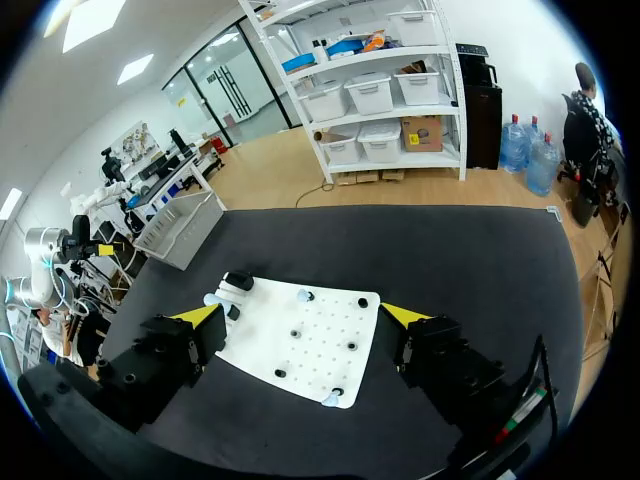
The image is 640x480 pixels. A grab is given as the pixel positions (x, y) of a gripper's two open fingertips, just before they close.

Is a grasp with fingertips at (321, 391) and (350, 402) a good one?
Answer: Yes

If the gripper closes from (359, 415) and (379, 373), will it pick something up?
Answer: No

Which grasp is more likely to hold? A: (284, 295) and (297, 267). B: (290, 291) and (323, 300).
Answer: B

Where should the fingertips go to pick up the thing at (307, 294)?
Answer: [[301, 306], [309, 286]]

